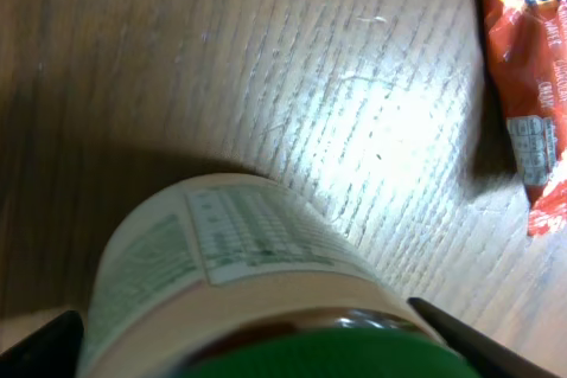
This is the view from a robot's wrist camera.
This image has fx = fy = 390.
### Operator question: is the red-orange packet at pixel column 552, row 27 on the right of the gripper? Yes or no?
Yes.

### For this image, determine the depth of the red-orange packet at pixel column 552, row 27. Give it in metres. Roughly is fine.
0.10

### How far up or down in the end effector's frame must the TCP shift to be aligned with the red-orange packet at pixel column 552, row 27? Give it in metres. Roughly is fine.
0.07 up

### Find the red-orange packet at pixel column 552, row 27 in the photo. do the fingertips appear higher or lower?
Lower.

